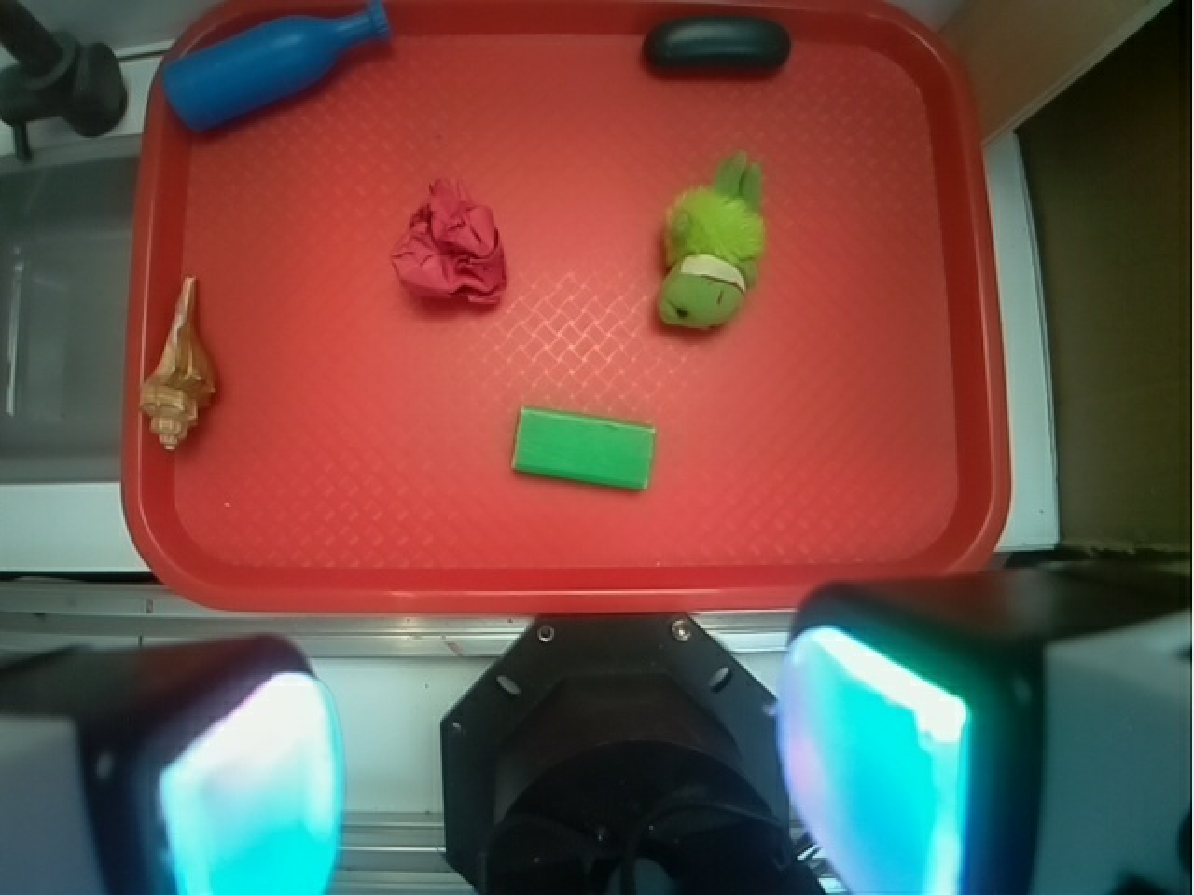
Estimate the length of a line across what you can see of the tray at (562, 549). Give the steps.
Real span ≈ 39.8 cm
Edge pixels: (131, 305), (997, 305)
Apparent span = 997 - 131 = 866 px
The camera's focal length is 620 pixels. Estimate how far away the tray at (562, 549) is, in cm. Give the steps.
Depth = focal length × real span / apparent span = 620 × 39.8 / 866 = 28.5 cm
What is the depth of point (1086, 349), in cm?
27.7
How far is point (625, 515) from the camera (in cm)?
28.0
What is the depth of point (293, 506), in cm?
27.6
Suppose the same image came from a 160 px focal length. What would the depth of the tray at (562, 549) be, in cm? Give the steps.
Depth = focal length × real span / apparent span = 160 × 39.8 / 866 = 7.4 cm
